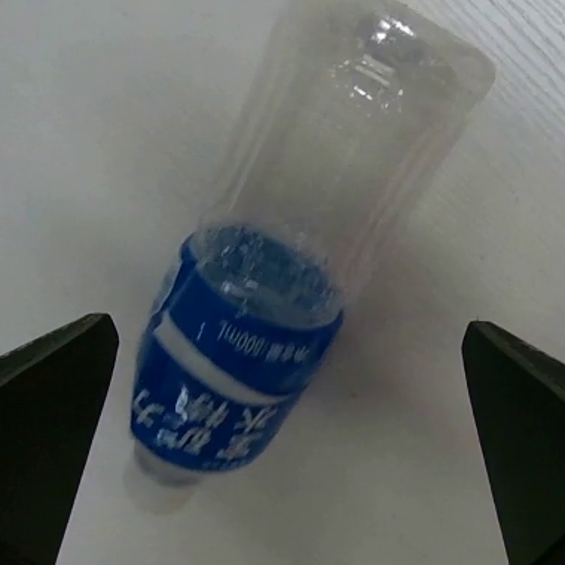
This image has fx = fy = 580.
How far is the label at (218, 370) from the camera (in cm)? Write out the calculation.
Actual size ≈ 5.5 cm
Endpoints: (145, 335), (292, 406)
Apparent size = √((292 - 145)² + (406 - 335)²) = 163 px
Depth = focal length × actual size / apparent size = 580 × 5.5 / 163 = 19.6 cm
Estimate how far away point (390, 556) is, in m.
0.261
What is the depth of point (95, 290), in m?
0.252
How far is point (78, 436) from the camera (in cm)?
12.9
